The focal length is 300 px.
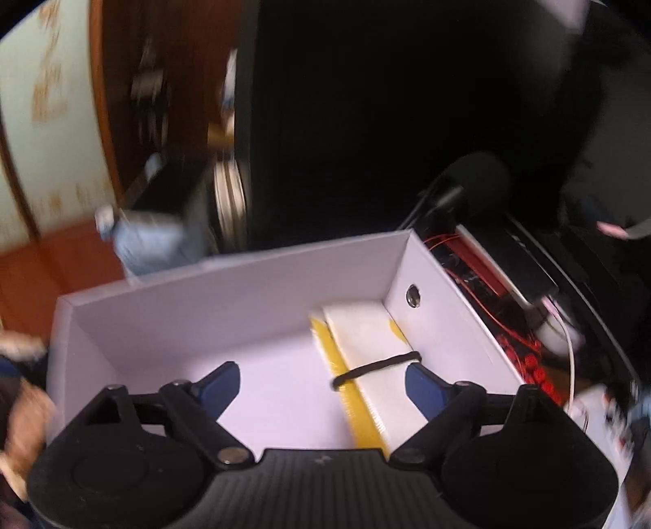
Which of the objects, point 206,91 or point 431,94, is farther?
point 206,91

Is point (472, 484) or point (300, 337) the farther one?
point (300, 337)

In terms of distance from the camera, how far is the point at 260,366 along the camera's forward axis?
0.243 m

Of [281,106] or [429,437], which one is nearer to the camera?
[429,437]

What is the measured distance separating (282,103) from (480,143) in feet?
0.859

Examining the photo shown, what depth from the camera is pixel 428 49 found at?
0.247 metres

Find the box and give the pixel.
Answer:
[228, 293]

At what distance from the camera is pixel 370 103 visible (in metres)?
0.295

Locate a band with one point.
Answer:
(376, 364)

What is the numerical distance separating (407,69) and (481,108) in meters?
0.121

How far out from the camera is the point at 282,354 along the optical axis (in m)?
0.252

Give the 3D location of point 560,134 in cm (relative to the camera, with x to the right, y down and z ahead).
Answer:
(28.5, -19.5, 24.0)

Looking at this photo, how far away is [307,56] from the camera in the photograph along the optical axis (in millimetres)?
237

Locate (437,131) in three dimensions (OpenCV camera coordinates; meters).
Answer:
(0.146, -0.213, 0.328)

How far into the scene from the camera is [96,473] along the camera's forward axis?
0.130 feet

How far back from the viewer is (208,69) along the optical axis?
1.429 meters

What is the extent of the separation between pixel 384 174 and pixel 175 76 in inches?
75.06

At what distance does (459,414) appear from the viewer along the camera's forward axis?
7.2cm

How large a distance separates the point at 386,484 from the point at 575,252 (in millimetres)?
375

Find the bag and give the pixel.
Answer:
[366, 338]
